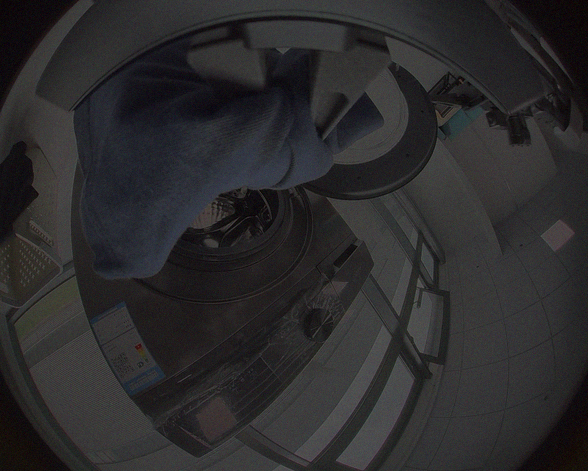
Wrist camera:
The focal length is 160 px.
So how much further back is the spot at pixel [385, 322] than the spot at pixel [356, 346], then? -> About 23.4 centimetres
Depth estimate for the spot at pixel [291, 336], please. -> About 22.1 centimetres
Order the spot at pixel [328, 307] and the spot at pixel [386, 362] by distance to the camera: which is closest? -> The spot at pixel [328, 307]
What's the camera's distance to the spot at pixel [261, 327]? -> About 21.0 centimetres
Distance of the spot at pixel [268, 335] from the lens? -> About 20.6 centimetres
